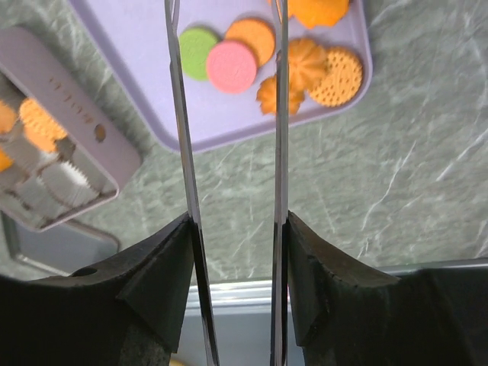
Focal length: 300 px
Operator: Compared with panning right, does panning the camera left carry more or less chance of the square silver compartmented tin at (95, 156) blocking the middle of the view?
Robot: more
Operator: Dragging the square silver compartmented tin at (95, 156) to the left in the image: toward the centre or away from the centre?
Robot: away from the centre
